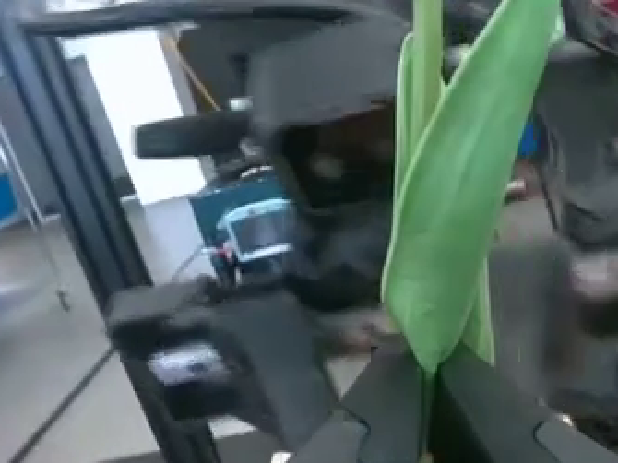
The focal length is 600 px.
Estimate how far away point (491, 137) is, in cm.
8.9
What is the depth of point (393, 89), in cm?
15.8
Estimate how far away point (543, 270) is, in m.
0.173
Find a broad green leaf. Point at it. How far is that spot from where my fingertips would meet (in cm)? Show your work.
Where the fingertips would meet: at (432, 357), depth ≈ 10.9 cm
Broad green leaf: at (467, 148), depth ≈ 8.9 cm
Forward = object depth − fingertip depth = 8.9 − 10.9 = -2.0 cm
Right of the fingertips ≈ 0.3 cm
Down from the fingertips ≈ -3.4 cm
Total distance = √(forward² + right² + down²) = √((-2.0)² + 0.3² + (-3.4)²) = 4.0 cm
